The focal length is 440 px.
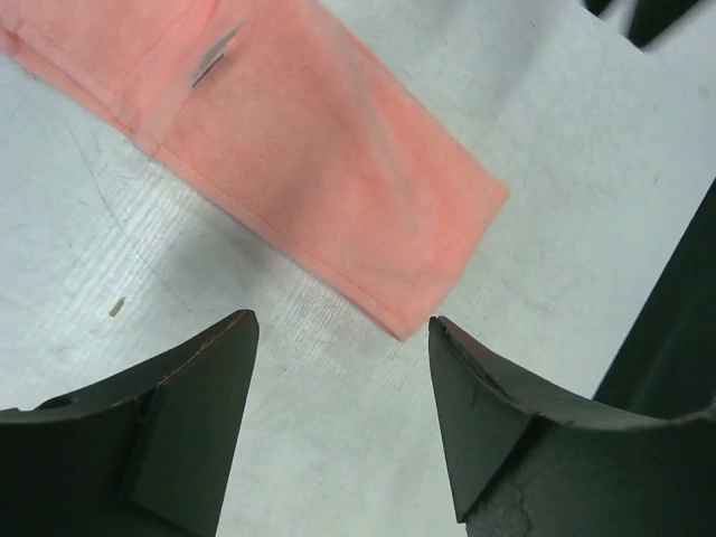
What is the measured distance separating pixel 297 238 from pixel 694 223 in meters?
0.345

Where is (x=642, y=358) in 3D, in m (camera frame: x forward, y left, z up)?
(0.373, -0.246, -0.073)

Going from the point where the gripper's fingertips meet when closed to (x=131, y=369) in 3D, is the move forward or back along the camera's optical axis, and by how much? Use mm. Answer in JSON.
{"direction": "back", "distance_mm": 56}

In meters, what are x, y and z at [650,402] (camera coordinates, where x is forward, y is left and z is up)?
(0.382, -0.259, -0.113)

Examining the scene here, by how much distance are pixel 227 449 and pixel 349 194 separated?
0.188 m

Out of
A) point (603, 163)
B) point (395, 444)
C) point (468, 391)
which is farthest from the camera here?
point (603, 163)

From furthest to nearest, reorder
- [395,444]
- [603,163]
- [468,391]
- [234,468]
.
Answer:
[603,163]
[395,444]
[234,468]
[468,391]

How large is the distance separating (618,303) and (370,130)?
0.249m

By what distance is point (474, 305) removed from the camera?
31.6 centimetres

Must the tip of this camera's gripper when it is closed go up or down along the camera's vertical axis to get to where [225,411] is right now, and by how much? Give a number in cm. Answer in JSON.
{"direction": "down", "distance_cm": 2.0}

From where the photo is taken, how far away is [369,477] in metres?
0.305

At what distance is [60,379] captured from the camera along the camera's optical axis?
24.0cm

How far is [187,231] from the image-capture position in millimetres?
252

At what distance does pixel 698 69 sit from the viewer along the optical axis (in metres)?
0.357

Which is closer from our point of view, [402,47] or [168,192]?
[168,192]

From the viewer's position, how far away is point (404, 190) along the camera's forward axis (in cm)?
29.0

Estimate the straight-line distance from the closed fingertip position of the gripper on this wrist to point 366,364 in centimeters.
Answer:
15.2

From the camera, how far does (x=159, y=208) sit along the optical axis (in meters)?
0.246

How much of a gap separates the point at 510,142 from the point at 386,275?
13.1 cm

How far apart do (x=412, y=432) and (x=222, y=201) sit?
20.2 centimetres

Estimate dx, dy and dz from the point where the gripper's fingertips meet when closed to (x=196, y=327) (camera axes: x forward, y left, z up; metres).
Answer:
(0.110, 0.089, -0.014)

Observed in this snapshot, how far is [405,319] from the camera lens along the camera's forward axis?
0.984ft

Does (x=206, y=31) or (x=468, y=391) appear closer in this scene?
(x=468, y=391)

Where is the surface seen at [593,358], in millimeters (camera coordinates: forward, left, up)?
(356, -194, -69)

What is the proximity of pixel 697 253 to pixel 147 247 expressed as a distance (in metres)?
0.437

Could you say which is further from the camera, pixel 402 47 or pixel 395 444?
pixel 395 444

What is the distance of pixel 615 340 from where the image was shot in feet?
1.186
